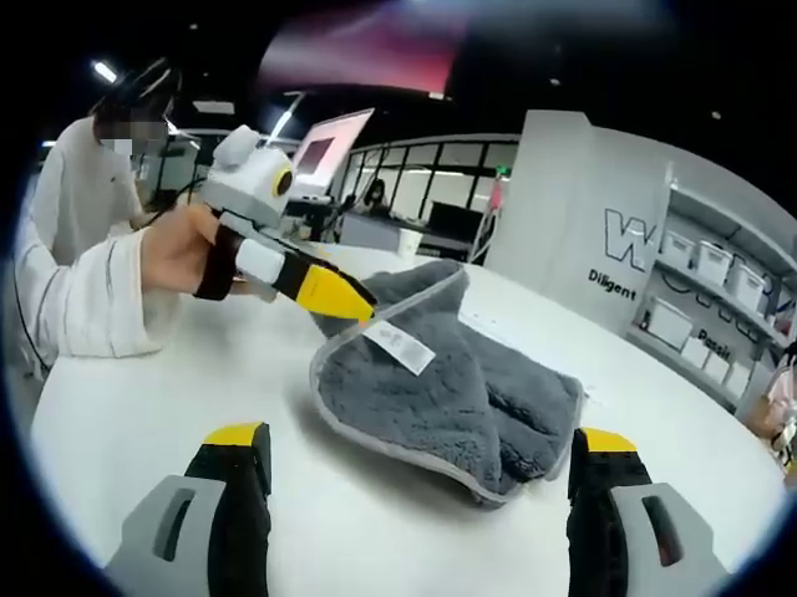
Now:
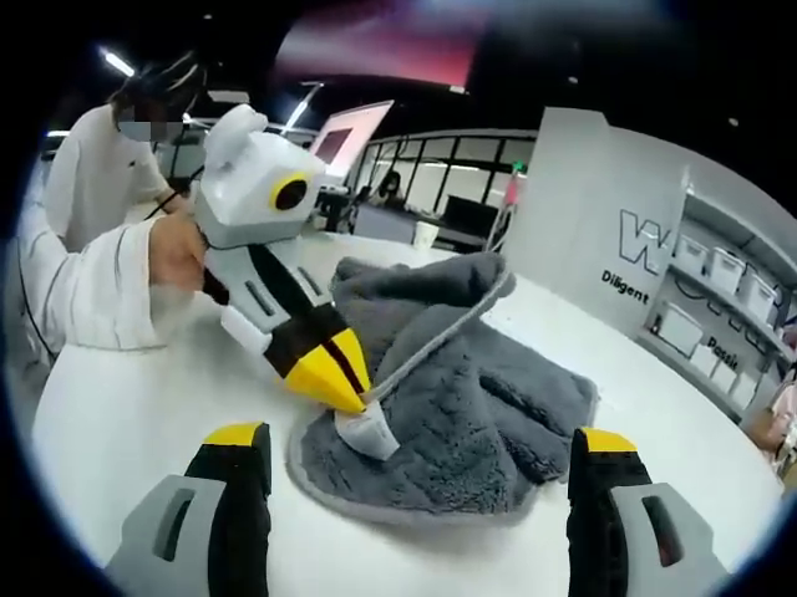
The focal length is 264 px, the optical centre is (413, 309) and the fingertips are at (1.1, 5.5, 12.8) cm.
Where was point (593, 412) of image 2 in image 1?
[579, 409]
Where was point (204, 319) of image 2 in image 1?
[197, 323]
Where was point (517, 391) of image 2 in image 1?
[499, 392]
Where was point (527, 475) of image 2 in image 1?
[511, 474]
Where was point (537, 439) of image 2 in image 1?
[521, 438]
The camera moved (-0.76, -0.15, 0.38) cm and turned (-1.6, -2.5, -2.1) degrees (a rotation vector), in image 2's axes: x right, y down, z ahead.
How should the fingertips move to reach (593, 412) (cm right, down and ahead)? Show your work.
In image 1: (579, 409)
Lens distortion: too large to triangulate
Estimated depth ~ 20.3 cm
Right of the camera ~ 17.9 cm
Down from the camera ~ 10.2 cm
Offset = (right, down, depth) - fingertips = (17.9, 10.2, 20.3) - (1.1, 5.5, 12.8) = (16.8, 4.7, 7.5) cm
If I closed now, would that point be between the fingertips? no
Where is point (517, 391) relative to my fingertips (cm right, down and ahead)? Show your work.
In image 1: (499, 392)
Lens distortion: small
With the camera's turn undone = (499, 392) rotated by (1.6, 2.5, 2.1) degrees = (508, 388)
Shift in x = 508 - 517 = -9 px, too small to triangulate
Estimated depth ~ 19.5 cm
Right of the camera ~ 8.4 cm
Down from the camera ~ 6.6 cm
Offset = (right, down, depth) - fingertips = (8.4, 6.6, 19.5) - (1.1, 5.5, 12.8) = (7.3, 1.1, 6.7) cm
If I closed now, would that point be between the fingertips? no
